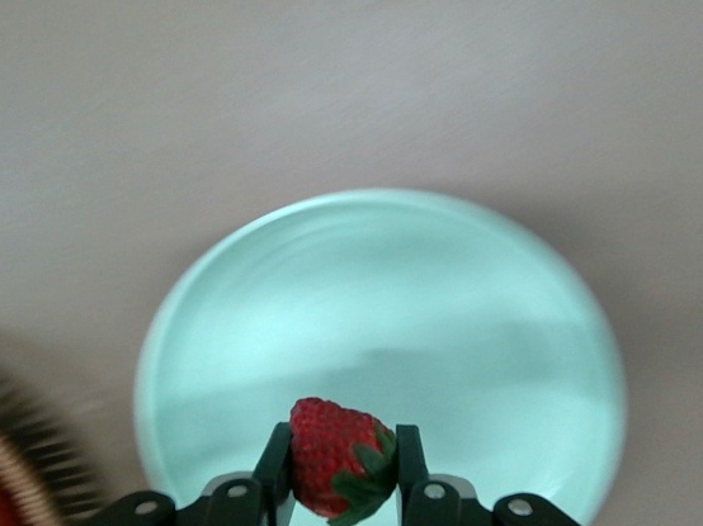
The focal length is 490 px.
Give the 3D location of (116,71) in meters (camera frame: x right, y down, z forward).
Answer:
(-0.098, -0.080, 0.210)

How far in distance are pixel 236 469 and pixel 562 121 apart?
0.708 ft

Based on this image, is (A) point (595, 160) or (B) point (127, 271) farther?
(B) point (127, 271)

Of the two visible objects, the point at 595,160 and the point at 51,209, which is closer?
the point at 595,160

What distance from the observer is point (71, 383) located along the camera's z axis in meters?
0.24

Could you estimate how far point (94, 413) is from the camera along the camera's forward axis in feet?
0.80

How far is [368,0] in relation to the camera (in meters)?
0.19

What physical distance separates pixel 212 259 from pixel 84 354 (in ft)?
0.32

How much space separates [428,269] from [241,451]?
0.12 meters

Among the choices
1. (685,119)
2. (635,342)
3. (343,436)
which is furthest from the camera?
(635,342)

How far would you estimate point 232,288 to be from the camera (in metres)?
0.21

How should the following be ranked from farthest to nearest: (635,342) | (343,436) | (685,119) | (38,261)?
(38,261) > (635,342) > (685,119) > (343,436)

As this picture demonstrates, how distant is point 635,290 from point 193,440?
0.21 metres

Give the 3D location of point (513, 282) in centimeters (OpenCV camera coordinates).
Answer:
(6.7, 0.8, 20.1)

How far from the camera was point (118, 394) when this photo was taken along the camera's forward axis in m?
0.24

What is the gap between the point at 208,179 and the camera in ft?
0.71

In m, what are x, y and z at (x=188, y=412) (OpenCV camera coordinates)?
(-0.073, 0.067, 0.224)

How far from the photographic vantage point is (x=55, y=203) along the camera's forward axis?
0.23m

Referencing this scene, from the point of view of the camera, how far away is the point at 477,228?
18.8 cm

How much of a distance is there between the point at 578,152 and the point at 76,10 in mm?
214

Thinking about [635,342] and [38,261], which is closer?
[635,342]

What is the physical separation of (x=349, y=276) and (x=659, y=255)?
0.13 meters

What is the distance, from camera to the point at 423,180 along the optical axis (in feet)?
0.68
